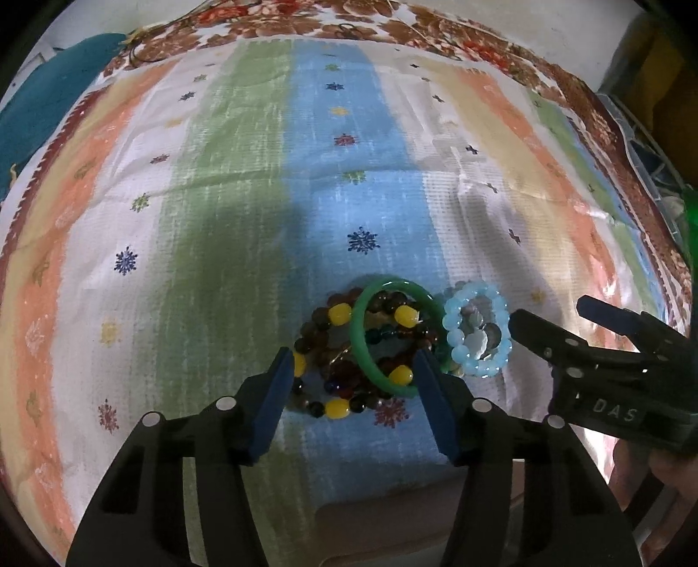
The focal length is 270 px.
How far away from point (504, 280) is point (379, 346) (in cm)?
11.9

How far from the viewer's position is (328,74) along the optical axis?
0.27m

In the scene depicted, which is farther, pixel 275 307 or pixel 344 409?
pixel 275 307

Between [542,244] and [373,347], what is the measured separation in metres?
0.20

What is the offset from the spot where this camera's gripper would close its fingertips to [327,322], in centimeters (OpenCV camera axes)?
(-1.5, -1.5, 2.1)

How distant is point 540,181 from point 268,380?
0.36 metres

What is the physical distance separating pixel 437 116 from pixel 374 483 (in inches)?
14.42

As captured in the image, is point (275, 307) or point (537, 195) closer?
point (275, 307)

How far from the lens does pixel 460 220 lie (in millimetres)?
208

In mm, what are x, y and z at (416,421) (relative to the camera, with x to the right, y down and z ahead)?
(39, 83, 149)

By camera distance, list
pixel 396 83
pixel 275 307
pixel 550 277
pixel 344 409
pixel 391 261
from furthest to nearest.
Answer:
pixel 396 83, pixel 550 277, pixel 391 261, pixel 275 307, pixel 344 409

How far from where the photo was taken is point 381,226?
195 millimetres

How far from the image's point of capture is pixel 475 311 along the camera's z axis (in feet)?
0.59

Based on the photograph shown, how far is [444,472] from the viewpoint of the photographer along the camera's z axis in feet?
0.46

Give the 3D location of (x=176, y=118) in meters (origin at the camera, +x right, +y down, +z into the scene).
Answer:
(-0.202, -0.192, 0.209)

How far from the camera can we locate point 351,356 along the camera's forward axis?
15.3 cm

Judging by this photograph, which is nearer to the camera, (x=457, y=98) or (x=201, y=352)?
(x=201, y=352)

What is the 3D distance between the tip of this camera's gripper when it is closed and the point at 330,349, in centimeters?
2.7

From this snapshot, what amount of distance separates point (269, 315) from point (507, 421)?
5.50 inches

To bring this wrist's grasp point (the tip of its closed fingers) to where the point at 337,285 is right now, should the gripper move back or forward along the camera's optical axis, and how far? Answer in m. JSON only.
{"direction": "forward", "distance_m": 0.045}

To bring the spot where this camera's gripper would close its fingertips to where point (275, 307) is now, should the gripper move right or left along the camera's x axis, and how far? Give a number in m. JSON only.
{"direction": "left", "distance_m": 0.049}

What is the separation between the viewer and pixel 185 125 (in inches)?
8.15

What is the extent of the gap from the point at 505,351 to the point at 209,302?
0.677 ft

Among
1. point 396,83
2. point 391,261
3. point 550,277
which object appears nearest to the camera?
point 391,261

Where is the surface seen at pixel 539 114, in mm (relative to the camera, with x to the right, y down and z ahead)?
(405, -380, 385)

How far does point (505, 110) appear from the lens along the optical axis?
1.131 ft

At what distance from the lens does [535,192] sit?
0.814 ft
